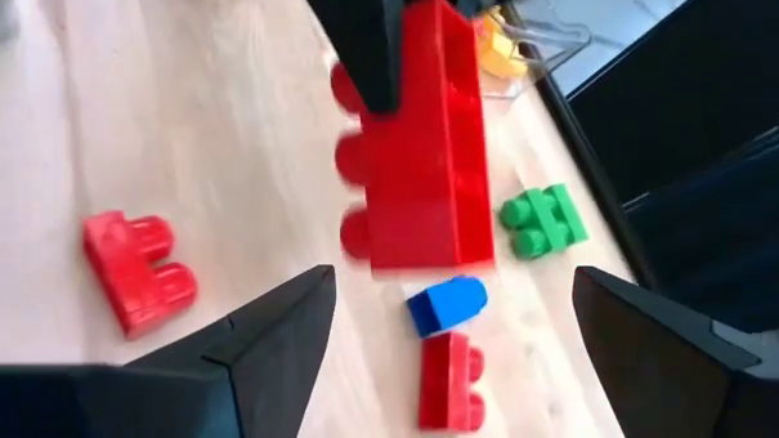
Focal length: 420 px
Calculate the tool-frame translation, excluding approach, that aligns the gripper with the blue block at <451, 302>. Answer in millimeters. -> Right by 14 mm and down by 115 mm.
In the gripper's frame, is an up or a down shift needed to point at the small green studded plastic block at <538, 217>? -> Down.
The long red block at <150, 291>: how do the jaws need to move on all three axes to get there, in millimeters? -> Left by 150 mm, down by 61 mm and forward by 89 mm.
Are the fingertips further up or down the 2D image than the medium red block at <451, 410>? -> Up.
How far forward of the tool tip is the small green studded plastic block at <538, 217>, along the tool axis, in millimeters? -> 275 mm.
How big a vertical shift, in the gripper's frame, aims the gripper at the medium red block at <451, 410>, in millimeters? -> Down by 160 mm.
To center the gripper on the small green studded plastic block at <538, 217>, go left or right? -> Right.
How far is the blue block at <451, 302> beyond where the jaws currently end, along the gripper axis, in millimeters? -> 165 mm.
